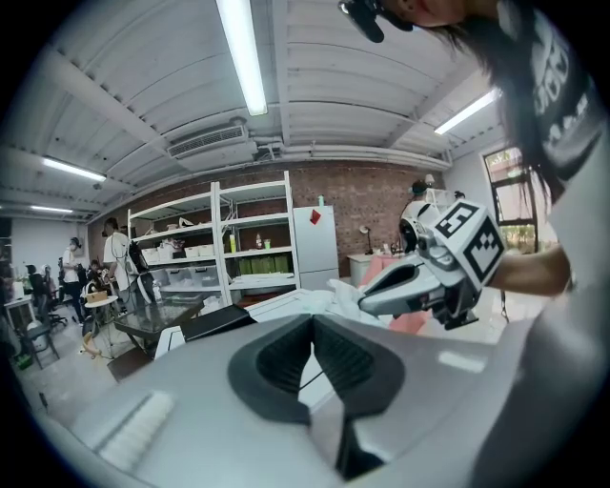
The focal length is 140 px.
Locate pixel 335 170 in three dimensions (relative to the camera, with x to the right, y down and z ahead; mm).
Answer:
(505, -1382, 2491)

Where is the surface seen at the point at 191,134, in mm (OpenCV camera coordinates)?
(-1827, -1710, 1547)

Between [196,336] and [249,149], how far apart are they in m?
2.42

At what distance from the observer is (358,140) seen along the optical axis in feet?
7.80

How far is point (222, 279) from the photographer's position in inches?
67.74

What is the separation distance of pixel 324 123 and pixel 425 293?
2.66 m

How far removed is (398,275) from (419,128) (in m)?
3.32

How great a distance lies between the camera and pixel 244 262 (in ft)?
6.57

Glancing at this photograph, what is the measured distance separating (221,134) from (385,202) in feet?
9.91

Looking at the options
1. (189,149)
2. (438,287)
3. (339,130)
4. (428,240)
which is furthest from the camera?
(339,130)

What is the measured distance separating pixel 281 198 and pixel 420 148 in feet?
10.96

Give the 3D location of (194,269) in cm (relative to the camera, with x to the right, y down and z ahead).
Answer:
(-153.5, 34.5, 164.6)

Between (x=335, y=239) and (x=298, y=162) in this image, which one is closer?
(x=335, y=239)

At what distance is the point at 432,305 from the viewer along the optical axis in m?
0.14

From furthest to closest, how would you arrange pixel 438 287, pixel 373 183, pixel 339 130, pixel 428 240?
1. pixel 373 183
2. pixel 339 130
3. pixel 428 240
4. pixel 438 287

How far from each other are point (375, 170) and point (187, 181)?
3.78 meters

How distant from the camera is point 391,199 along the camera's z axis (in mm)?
2613

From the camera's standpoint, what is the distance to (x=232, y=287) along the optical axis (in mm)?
1773

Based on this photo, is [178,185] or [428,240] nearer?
[428,240]

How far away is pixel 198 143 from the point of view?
5.040ft

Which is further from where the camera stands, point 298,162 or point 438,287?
point 298,162

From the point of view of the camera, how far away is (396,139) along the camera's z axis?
2.02 m

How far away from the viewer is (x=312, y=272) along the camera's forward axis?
1886 mm
